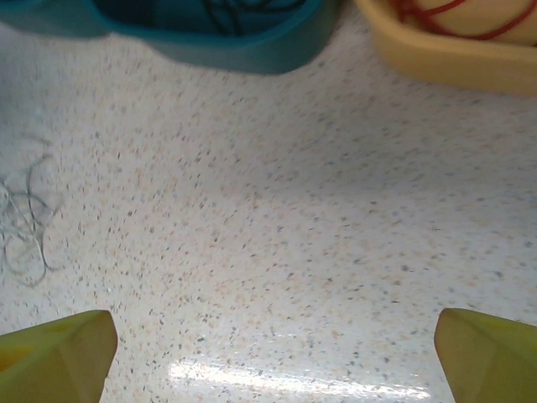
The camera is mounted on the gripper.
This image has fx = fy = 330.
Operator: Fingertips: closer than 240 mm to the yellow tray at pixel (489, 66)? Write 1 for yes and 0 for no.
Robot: 1
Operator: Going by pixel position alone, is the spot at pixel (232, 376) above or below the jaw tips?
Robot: below
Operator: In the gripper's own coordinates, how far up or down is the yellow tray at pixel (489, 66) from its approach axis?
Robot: 63 mm up
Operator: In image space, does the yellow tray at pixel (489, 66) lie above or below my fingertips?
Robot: above
